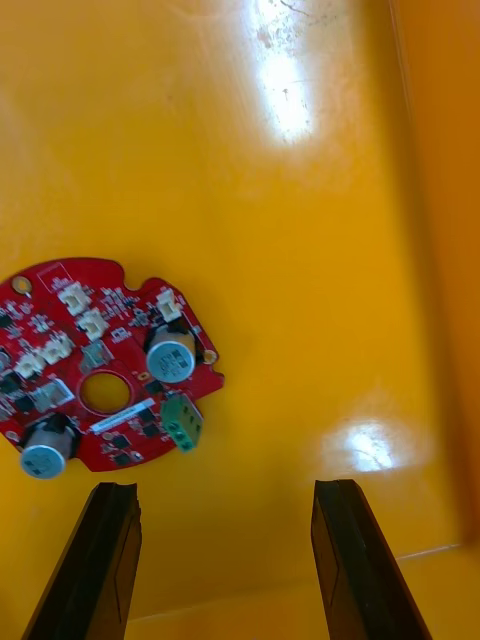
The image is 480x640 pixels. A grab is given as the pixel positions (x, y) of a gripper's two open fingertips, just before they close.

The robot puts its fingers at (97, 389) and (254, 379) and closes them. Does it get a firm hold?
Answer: No

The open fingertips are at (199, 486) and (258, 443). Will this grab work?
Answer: No

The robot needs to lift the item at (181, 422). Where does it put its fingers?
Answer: [[149, 437], [218, 394]]

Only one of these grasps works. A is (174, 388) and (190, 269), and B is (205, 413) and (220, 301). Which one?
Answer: A

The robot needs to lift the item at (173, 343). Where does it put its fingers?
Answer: [[118, 315], [226, 350]]

